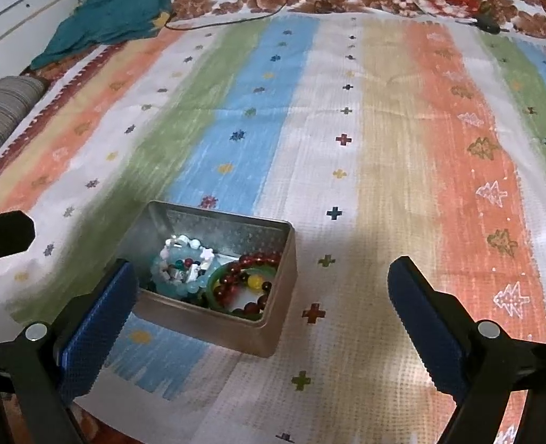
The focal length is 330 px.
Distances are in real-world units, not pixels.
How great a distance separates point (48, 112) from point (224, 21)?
494 millimetres

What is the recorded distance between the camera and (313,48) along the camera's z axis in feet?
1.842

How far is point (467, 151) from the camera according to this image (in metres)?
0.359

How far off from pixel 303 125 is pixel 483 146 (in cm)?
24.9

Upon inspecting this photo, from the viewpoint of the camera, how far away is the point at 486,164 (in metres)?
0.344

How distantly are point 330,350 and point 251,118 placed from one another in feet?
1.097

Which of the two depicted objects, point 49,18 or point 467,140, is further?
point 49,18

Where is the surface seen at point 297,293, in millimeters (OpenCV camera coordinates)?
(22, 63, 287)

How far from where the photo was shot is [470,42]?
1.739 ft

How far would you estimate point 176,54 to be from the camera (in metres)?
0.630

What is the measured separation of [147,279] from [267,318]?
147 millimetres

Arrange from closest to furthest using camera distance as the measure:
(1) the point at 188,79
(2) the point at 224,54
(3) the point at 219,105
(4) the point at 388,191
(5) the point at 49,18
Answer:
(4) the point at 388,191
(3) the point at 219,105
(1) the point at 188,79
(2) the point at 224,54
(5) the point at 49,18

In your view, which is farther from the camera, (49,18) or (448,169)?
(49,18)

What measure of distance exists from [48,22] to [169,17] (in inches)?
21.34

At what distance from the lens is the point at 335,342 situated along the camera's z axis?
0.823 feet

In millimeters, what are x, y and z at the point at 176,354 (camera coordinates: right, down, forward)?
(-80, 113, 252)

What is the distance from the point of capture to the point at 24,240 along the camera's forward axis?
0.360 feet

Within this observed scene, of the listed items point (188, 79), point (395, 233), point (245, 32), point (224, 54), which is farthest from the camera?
point (245, 32)

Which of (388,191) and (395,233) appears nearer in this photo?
(395,233)

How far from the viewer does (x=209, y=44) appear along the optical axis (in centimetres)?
63.6

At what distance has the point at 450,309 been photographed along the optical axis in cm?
7.9

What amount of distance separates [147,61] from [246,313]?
62.4 centimetres

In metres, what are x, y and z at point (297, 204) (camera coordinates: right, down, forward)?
(0.026, -0.019, 0.352)
